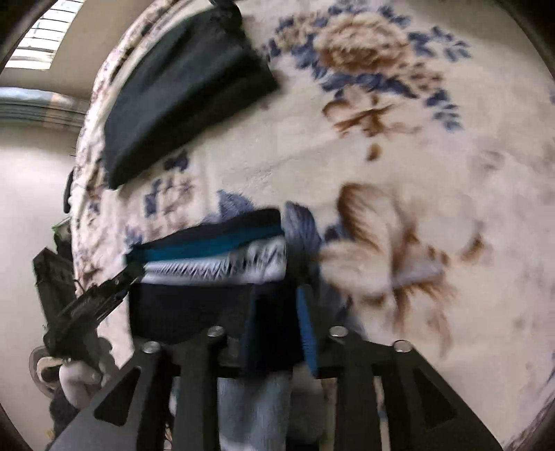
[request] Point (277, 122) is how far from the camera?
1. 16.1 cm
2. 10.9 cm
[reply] 1.
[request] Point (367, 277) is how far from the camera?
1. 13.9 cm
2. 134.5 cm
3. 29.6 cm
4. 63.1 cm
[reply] 1.
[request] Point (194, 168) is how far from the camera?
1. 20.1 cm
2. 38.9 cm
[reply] 1.
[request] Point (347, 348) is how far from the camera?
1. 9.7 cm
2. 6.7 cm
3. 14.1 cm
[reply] 2.
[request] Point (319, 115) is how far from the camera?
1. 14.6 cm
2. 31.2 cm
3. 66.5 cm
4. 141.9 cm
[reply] 1.
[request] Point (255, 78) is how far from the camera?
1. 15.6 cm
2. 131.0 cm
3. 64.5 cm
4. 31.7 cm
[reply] 1.
